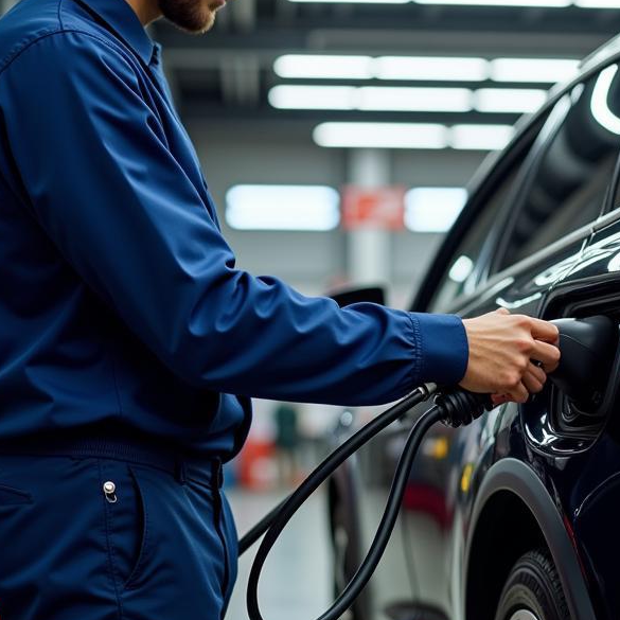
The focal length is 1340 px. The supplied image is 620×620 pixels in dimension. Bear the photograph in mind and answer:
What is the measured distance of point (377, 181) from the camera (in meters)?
21.9

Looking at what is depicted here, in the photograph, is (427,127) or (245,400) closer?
(245,400)

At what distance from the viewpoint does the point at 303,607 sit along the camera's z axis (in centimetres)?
709

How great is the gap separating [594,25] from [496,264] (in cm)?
1290

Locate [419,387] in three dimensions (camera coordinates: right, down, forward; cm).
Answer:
(14, 10, 172)

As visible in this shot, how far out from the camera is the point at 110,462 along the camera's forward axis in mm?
1619

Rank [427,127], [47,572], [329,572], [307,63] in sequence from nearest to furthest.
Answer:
[47,572] < [329,572] < [307,63] < [427,127]

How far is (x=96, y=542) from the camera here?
1590 millimetres

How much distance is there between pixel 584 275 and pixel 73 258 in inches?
29.5

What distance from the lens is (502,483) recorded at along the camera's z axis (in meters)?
2.09

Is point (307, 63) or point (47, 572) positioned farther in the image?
point (307, 63)

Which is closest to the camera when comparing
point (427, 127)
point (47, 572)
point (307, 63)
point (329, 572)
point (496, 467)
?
point (47, 572)

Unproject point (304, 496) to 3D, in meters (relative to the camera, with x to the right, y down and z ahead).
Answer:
(-0.01, 0.27, 1.96)

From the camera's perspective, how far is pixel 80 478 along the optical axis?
160 cm

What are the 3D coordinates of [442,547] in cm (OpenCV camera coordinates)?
(26, 46, 261)

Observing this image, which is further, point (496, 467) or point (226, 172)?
point (226, 172)

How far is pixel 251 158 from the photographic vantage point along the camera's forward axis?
72.6 feet

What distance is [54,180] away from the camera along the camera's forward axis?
158 centimetres

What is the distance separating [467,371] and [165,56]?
1383cm

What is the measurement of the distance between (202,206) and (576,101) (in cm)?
123

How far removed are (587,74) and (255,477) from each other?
1874cm

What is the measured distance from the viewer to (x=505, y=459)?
2.10 m

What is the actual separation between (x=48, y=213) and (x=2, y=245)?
0.34 feet
